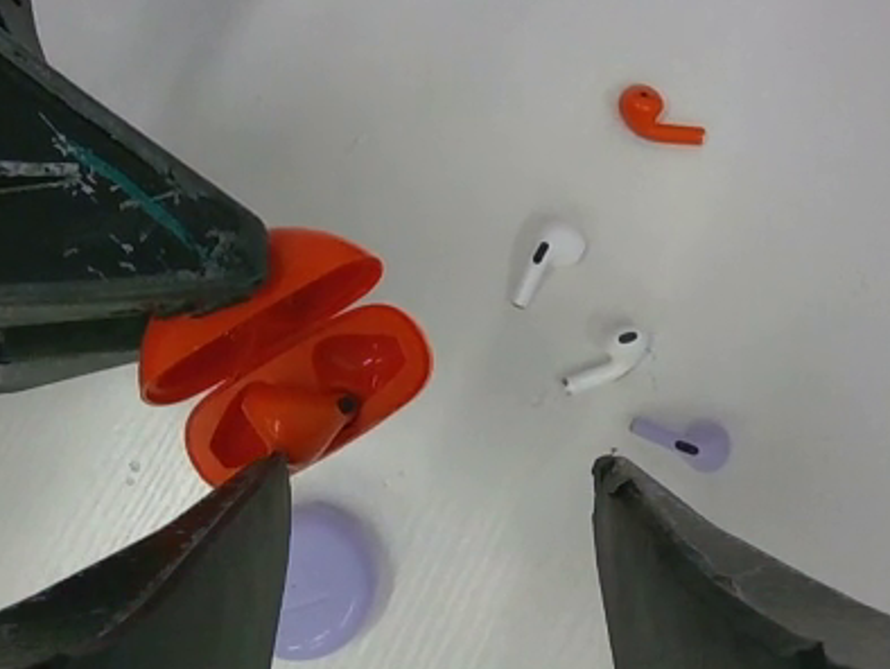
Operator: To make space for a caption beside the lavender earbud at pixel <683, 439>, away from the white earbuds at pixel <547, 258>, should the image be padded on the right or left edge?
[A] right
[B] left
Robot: A
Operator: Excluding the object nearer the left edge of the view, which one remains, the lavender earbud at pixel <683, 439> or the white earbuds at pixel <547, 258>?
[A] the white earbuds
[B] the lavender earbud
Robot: B
